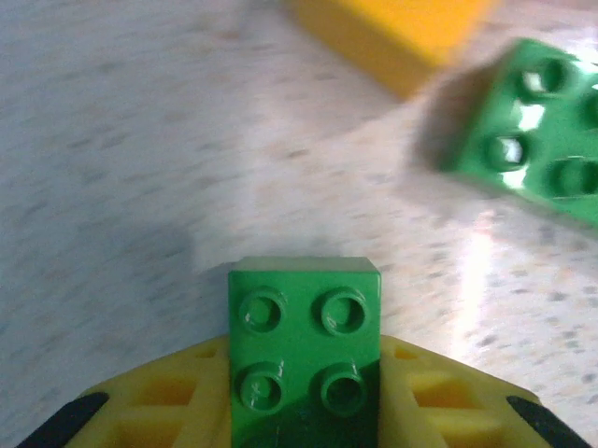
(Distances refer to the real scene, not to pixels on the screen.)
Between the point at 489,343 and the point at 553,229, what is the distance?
1.43 inches

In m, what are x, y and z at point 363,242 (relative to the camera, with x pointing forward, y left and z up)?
(0.102, -0.018, -0.005)

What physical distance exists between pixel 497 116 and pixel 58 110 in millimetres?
118

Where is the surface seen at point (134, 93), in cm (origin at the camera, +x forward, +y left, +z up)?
(10.3, 4.7, 3.7)

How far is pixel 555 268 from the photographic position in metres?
0.099

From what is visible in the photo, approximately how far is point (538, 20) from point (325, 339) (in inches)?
3.82

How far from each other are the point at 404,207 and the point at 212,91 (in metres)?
0.062

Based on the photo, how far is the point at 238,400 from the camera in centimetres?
7.6

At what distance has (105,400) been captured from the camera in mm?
61

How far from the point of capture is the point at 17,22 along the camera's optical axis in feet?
0.340

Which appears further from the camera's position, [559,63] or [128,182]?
[128,182]

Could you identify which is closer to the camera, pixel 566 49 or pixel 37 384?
pixel 566 49

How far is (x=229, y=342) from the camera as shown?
0.254ft

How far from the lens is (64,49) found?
0.340 feet

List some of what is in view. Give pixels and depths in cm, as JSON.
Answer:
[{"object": "small green lego", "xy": [305, 308], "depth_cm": 7.6}]

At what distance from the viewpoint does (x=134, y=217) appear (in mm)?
107

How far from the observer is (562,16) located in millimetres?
93
